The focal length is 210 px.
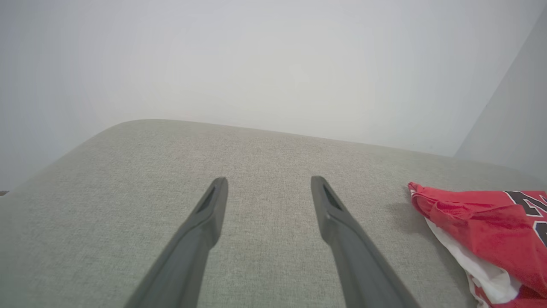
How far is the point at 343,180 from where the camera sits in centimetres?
32.8

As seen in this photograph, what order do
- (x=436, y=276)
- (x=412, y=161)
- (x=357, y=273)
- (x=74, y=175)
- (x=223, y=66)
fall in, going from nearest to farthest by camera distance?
(x=357, y=273) < (x=436, y=276) < (x=74, y=175) < (x=412, y=161) < (x=223, y=66)

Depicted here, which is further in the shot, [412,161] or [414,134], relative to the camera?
[414,134]

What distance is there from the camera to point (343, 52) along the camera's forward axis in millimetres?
568

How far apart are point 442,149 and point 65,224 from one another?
0.95m

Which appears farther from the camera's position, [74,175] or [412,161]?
[412,161]

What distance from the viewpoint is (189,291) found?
2.40 inches

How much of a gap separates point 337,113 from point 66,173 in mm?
630

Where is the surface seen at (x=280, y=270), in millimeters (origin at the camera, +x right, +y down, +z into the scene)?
(6, 119, 202)

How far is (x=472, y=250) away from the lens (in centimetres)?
21.3

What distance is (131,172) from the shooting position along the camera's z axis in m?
0.30

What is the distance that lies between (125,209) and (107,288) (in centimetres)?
9.1

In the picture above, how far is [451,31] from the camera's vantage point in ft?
1.78

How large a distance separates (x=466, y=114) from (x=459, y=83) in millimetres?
114

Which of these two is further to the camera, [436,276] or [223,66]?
[223,66]

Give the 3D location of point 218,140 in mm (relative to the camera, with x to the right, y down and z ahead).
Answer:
(-108, -13, 406)

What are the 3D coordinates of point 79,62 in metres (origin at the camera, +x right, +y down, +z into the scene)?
(-0.552, -0.240, 0.571)

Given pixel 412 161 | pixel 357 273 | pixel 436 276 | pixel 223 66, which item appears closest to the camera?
pixel 357 273

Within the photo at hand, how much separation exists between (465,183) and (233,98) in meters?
0.57

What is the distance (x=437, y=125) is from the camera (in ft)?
2.21

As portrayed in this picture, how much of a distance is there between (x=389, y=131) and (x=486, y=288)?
55.6 cm

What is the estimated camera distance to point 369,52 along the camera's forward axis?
1.865ft

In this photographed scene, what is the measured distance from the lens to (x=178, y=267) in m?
0.06
